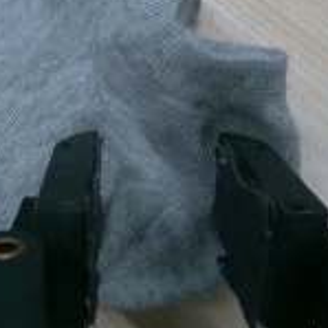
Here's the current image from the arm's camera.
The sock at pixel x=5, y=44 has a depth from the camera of 114 mm.
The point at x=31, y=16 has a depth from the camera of 118 mm.
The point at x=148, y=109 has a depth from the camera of 96 mm.
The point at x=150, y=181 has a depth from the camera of 94 mm.
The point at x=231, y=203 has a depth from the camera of 84 mm.
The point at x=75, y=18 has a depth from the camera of 108 mm.
